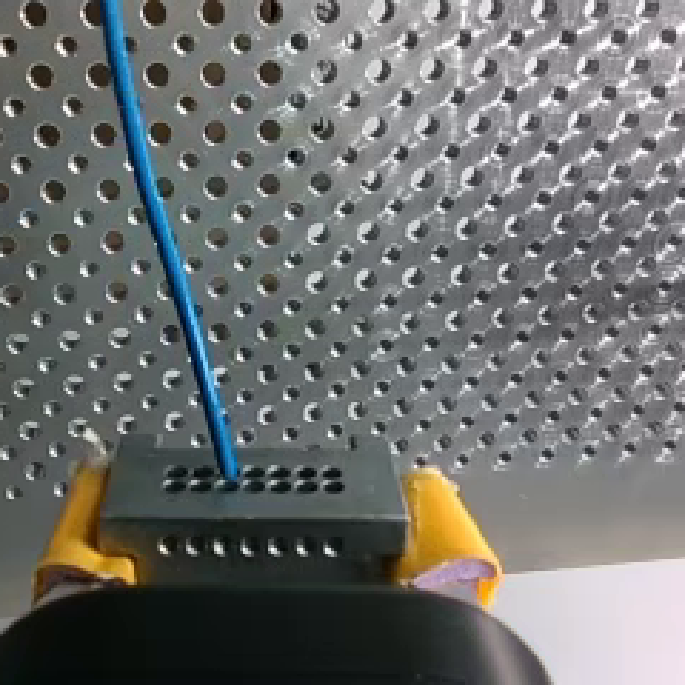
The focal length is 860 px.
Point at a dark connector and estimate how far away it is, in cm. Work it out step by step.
Position in the image: (249, 495)
Opposite edges: (101, 508), (404, 520)
Span in the image = √((404 - 101)² + (520 - 508)²) = 303 px
True span ≈ 4.2 cm
Depth = focal length · true span / span in the image = 860 · 4.2 / 303 = 11.9 cm
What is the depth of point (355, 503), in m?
0.119
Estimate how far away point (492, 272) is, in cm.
35.5
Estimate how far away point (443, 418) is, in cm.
38.3
